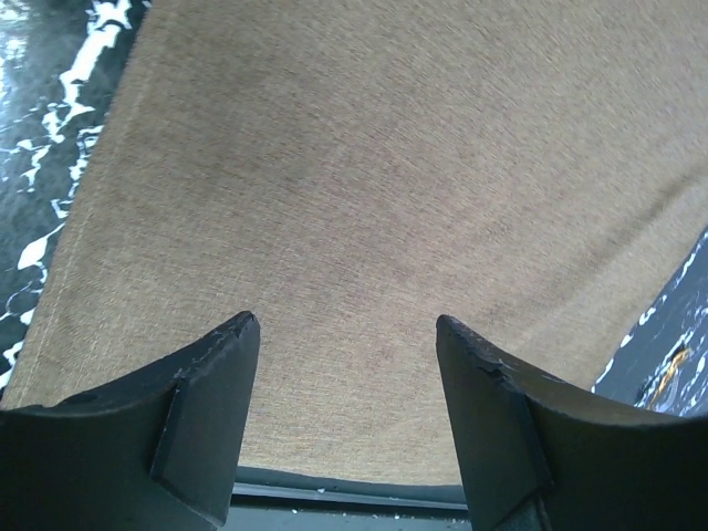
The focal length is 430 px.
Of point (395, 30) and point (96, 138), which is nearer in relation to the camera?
point (96, 138)

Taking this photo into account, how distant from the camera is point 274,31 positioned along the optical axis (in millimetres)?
186

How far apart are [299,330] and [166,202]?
10.4 centimetres

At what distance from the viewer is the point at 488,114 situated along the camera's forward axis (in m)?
0.25

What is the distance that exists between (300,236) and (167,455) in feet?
0.53

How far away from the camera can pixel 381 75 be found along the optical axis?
21.4 cm

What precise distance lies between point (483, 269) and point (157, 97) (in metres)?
0.22

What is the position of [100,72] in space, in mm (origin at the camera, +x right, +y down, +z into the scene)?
(-99, -76, 165)

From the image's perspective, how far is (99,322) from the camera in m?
0.20

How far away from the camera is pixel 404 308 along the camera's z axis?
284mm

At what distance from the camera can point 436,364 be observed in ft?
1.05

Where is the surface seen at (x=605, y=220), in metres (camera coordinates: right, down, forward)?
(0.200, -0.039, 0.342)

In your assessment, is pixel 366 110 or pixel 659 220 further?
pixel 659 220

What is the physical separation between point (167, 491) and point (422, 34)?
0.22 meters

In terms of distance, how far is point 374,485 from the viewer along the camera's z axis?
0.35 metres

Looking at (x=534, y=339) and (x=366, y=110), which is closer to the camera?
(x=366, y=110)

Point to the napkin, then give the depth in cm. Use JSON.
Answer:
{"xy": [365, 189], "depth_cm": 23.6}

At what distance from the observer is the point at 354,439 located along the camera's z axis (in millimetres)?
317
